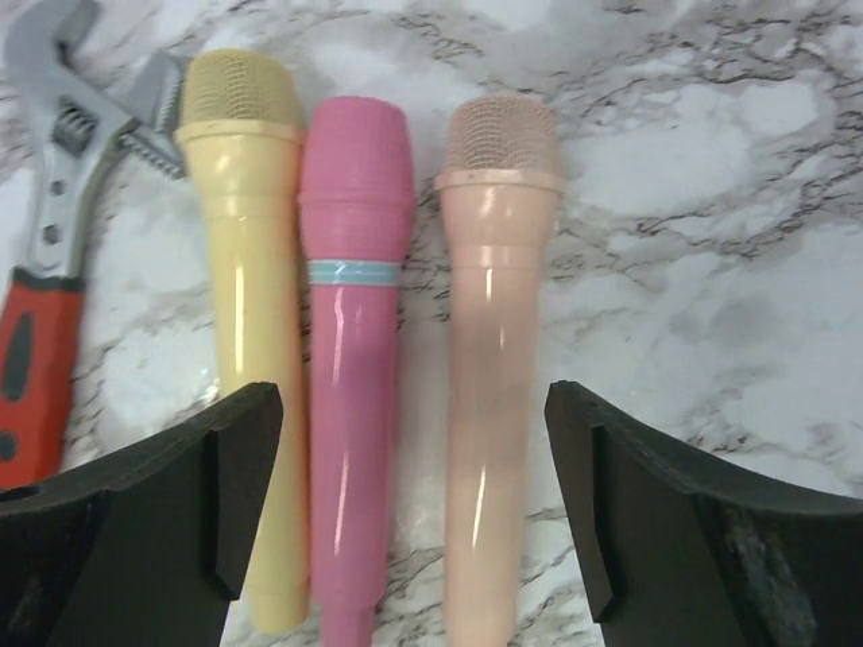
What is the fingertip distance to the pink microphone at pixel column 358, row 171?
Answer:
~9.0 centimetres
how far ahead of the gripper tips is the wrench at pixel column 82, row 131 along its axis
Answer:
~13.3 centimetres
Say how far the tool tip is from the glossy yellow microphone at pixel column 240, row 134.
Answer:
~11.8 centimetres
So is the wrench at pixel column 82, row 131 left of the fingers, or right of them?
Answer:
left
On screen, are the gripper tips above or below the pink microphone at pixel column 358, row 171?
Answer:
below
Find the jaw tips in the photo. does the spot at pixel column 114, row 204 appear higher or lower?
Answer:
higher
